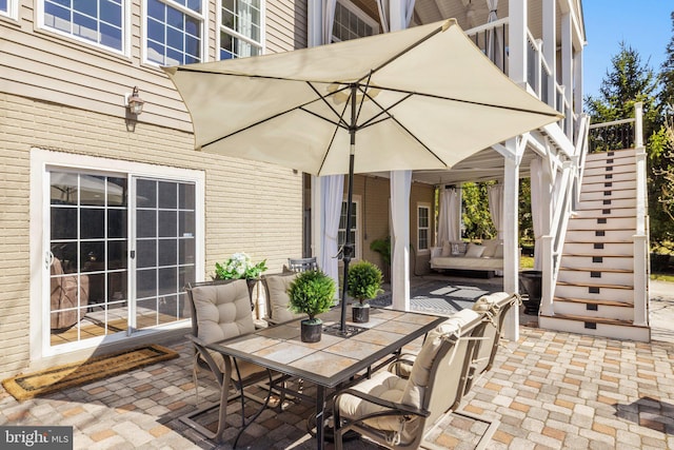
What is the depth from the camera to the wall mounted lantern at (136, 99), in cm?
431.2
